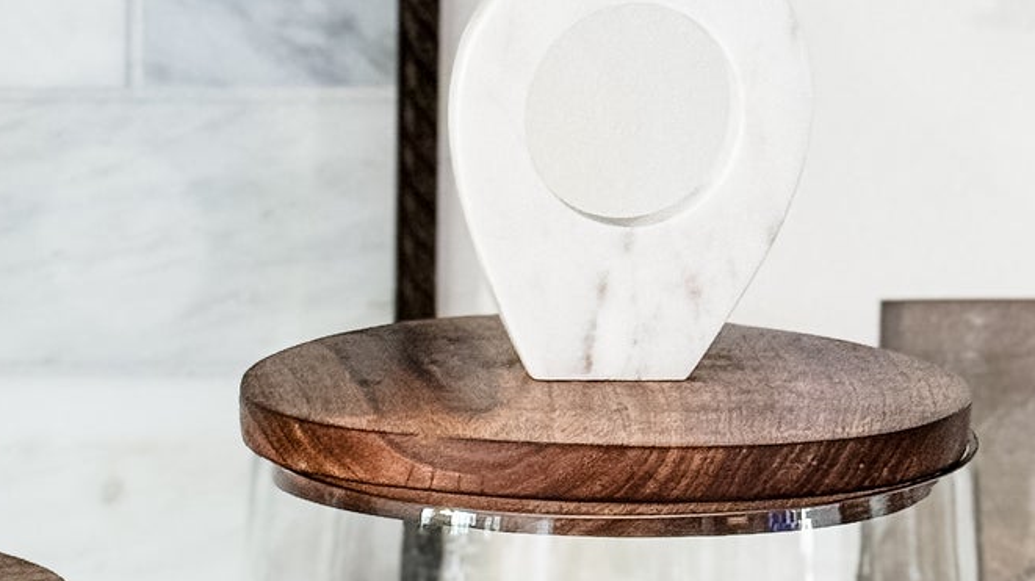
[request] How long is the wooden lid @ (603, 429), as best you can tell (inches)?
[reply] 5.5
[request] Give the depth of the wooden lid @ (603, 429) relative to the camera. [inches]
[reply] 33.1
